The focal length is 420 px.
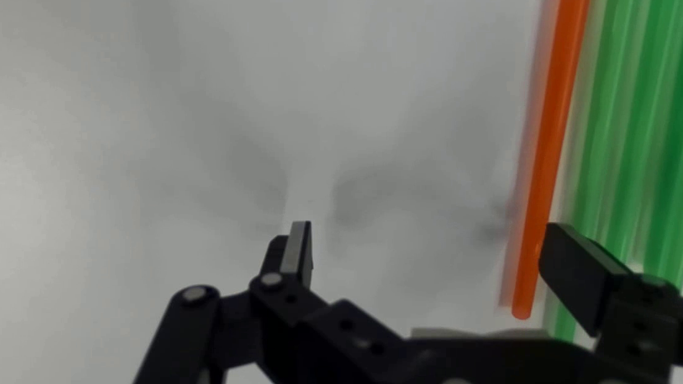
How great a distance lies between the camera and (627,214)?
165mm

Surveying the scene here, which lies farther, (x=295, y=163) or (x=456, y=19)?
(x=295, y=163)

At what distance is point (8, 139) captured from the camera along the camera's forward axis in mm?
152

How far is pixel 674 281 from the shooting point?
17.6cm

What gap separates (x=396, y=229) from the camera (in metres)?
0.17

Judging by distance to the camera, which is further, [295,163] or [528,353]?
[295,163]

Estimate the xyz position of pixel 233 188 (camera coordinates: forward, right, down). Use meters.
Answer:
(0.162, -0.041, -0.001)

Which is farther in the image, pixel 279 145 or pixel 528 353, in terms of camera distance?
pixel 279 145

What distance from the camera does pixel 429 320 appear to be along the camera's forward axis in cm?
19.5

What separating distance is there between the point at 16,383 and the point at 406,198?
0.727ft

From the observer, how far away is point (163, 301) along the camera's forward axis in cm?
19.1

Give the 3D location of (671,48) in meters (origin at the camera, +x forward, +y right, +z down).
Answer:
(0.135, 0.106, -0.046)

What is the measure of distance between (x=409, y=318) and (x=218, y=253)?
9.0 centimetres

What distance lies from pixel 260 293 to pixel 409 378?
0.160ft

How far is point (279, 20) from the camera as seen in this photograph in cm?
13.2

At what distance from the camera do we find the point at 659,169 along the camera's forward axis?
15.5 cm

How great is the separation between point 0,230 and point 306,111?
0.14 metres
